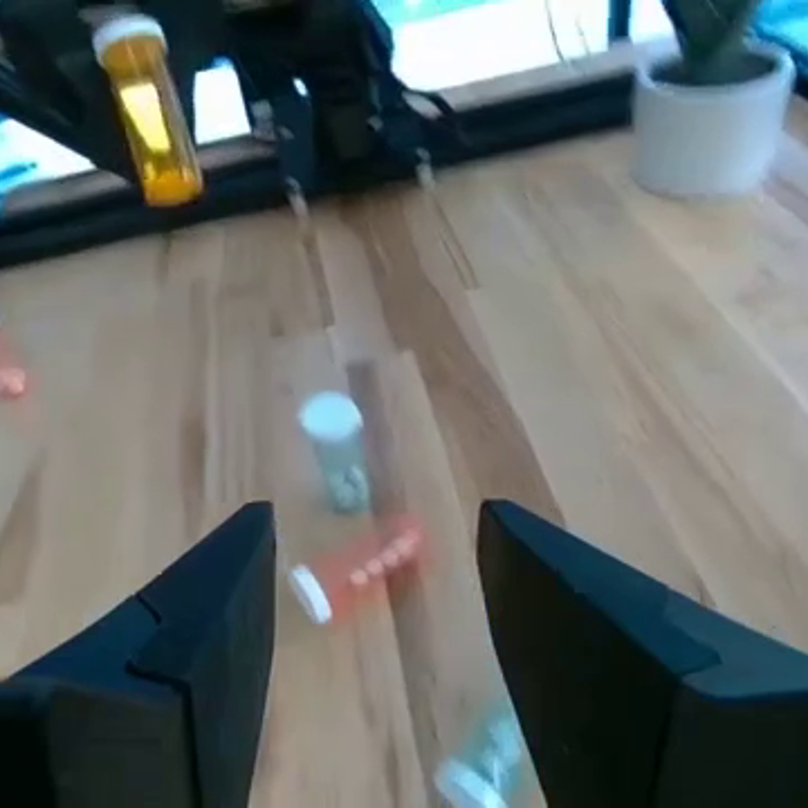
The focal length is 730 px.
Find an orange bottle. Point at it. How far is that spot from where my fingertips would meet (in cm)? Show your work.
Where the fingertips would meet: pixel (390, 531), depth ≈ 10.9 cm
Orange bottle: pixel (149, 111), depth ≈ 27.2 cm
Forward = object depth - fingertip depth = 27.2 - 10.9 = 16.3 cm
Right of the fingertips ≈ -7.5 cm
Down from the fingertips ≈ -13.0 cm
Distance = √(forward² + right² + down²) = √(16.3² + (-7.5)² + (-13.0)²) = 22.2 cm
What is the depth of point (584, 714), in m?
0.073
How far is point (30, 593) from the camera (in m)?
0.369
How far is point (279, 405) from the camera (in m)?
0.439
